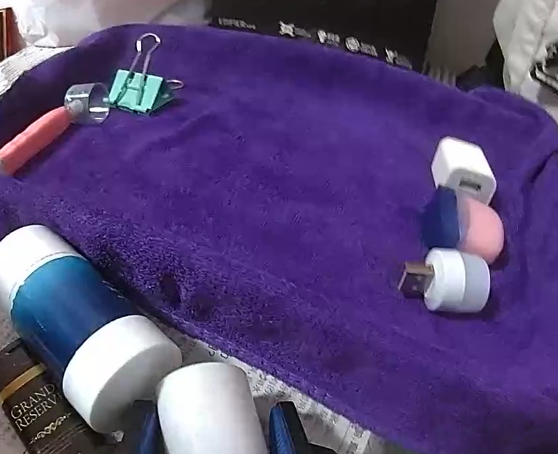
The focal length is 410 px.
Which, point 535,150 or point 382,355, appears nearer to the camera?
point 382,355

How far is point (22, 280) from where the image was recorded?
0.111 m

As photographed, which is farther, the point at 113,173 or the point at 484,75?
the point at 484,75

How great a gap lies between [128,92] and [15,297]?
0.179 m

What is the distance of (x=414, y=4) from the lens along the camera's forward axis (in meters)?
0.296

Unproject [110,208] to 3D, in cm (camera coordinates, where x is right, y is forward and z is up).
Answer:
(-7.7, 17.8, 1.1)

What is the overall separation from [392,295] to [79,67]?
26.0 centimetres

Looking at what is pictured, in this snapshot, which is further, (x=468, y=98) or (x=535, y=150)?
(x=468, y=98)

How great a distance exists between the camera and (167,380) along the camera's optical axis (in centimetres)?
10.3

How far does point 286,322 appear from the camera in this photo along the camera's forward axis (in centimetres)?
11.1

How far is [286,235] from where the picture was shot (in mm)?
174

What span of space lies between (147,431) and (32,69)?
259mm

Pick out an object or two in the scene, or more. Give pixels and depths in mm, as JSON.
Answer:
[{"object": "blue-and-white bottle", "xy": [100, 323], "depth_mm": 102}, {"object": "purple towel", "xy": [273, 177], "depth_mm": 204}]

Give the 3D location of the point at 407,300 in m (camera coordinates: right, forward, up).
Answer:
(0.051, 0.155, -0.027)

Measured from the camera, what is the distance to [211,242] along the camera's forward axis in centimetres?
16.7

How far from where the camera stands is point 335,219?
184 millimetres

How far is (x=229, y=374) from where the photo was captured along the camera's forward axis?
10.5 centimetres

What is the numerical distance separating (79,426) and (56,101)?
22.6 centimetres
